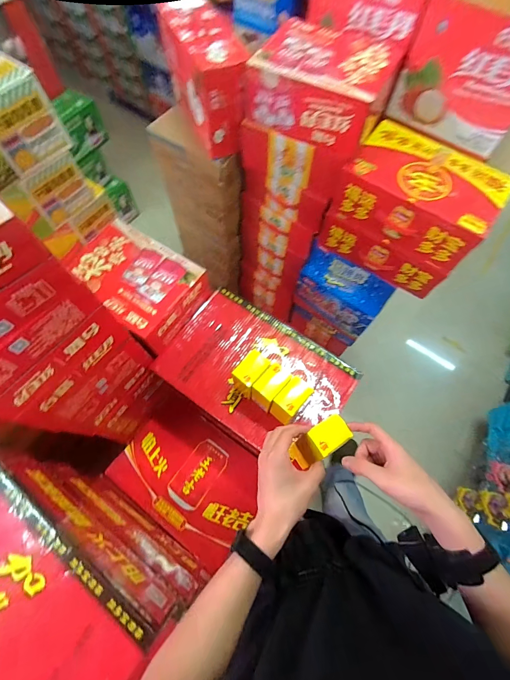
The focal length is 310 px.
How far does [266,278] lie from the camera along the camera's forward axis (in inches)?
49.79

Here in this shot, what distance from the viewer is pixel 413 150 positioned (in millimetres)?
735

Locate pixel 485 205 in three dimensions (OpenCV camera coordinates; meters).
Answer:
(0.494, -0.289, 0.659)

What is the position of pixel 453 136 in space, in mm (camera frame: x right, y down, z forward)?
(455, -467, 707)

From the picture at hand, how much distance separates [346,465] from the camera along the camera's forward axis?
43.7cm

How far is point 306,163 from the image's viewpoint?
75.0 centimetres

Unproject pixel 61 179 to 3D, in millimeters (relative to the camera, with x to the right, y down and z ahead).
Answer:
(-373, -309, 592)

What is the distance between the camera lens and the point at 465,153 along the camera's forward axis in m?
0.708

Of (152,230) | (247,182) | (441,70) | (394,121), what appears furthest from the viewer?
(152,230)

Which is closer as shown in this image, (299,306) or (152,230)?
(299,306)

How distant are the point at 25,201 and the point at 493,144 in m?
0.965

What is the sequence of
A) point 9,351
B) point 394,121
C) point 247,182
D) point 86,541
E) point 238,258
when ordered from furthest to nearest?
point 238,258 → point 247,182 → point 394,121 → point 86,541 → point 9,351

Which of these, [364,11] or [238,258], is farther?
[238,258]

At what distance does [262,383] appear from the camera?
0.584 metres

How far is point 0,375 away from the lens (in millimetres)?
381

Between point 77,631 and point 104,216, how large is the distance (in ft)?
2.471

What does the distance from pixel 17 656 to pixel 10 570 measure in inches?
4.09

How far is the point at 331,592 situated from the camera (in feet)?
1.242

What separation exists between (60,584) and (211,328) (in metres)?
0.512

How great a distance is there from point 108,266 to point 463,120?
84.9 cm

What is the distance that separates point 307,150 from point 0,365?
72.9 centimetres

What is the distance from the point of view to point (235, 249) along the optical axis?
1168 mm

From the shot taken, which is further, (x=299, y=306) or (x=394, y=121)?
(x=299, y=306)
